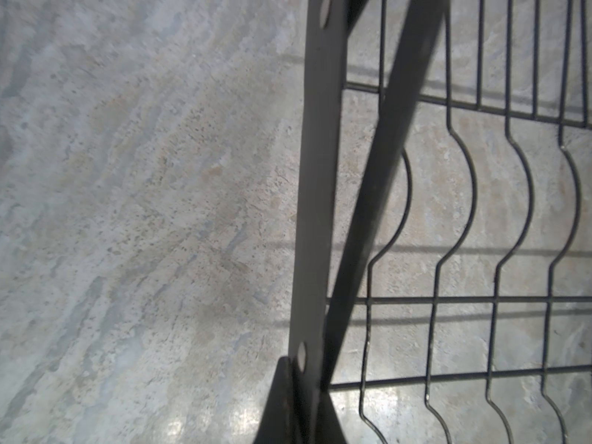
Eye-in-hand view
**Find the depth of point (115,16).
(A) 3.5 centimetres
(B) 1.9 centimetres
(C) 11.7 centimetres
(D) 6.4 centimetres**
(C) 11.7 centimetres

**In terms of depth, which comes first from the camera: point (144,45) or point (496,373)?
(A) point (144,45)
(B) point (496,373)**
(A) point (144,45)

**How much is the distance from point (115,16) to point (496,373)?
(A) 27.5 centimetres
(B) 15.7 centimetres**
(A) 27.5 centimetres

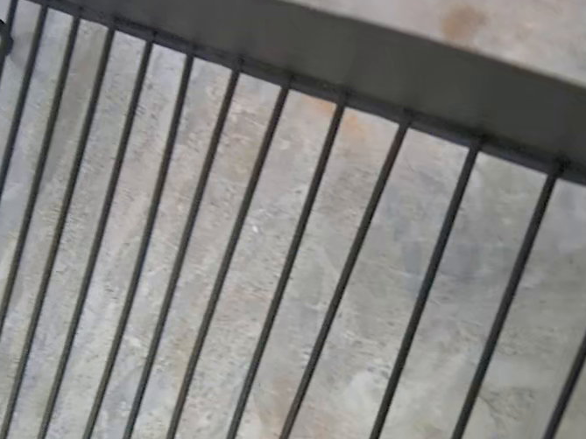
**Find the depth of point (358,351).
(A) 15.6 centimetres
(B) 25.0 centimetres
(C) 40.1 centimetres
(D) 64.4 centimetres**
(A) 15.6 centimetres

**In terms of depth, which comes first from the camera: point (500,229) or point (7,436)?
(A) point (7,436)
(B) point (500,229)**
(B) point (500,229)

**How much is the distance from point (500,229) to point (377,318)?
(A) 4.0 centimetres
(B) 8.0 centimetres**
(A) 4.0 centimetres

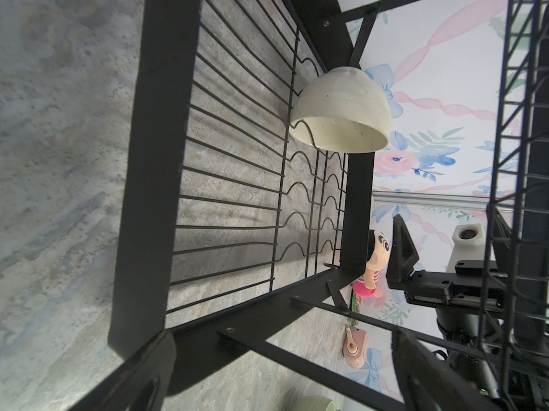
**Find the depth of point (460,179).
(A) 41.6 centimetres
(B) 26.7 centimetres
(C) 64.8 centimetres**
(C) 64.8 centimetres

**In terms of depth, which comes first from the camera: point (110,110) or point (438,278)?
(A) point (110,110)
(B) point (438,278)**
(A) point (110,110)

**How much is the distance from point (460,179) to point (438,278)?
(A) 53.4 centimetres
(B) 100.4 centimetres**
(A) 53.4 centimetres

